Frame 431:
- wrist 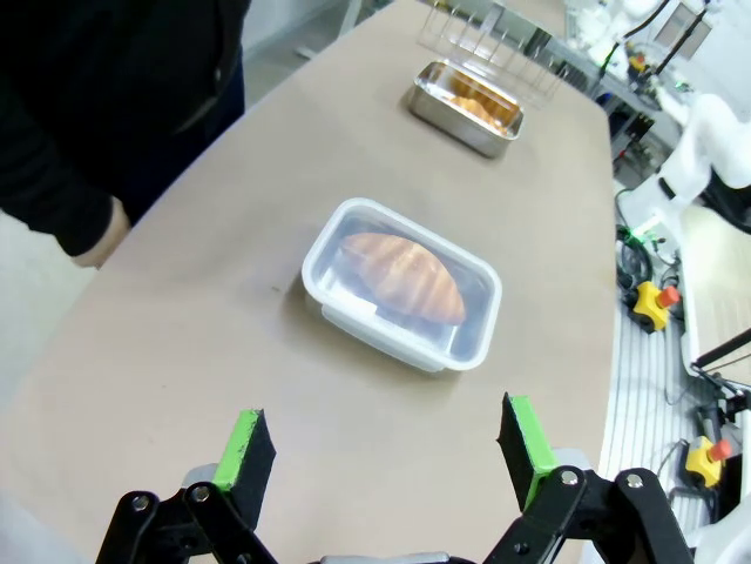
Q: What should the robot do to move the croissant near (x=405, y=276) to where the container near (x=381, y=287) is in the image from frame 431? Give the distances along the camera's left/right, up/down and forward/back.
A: Left: 2.3 centimetres, down: 1.0 centimetres and back: 0.0 centimetres
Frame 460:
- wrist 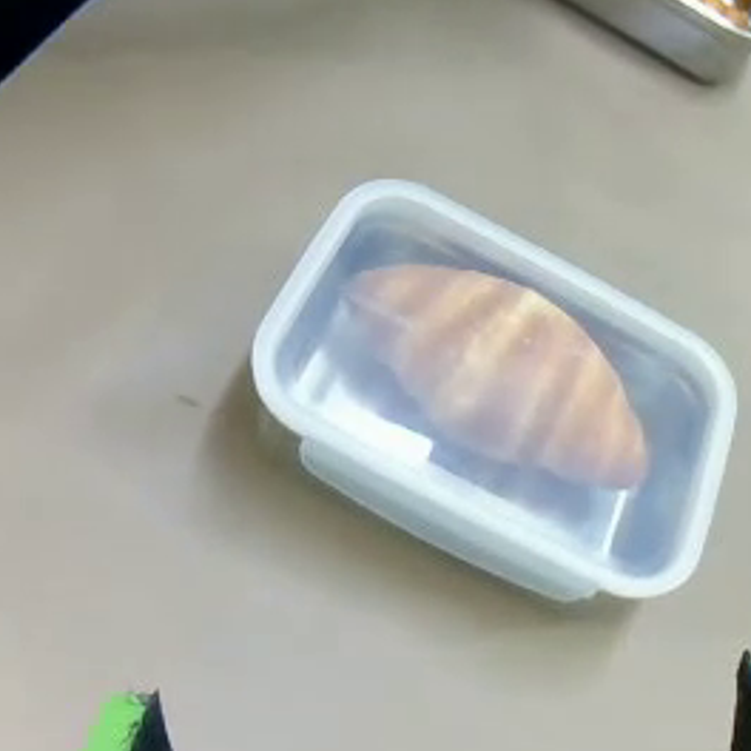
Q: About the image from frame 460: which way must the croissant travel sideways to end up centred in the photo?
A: Left
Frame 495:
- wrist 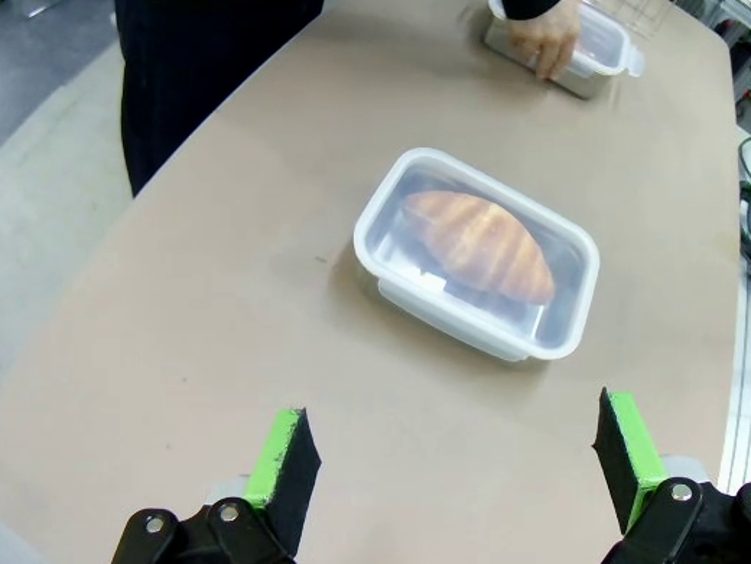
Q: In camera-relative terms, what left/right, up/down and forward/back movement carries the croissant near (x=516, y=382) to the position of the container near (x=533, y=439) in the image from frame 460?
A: Right: 0.7 centimetres, down: 2.3 centimetres and forward: 0.2 centimetres
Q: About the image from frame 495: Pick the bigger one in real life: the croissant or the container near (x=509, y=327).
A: The container
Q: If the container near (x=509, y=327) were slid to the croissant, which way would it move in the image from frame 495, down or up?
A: Up
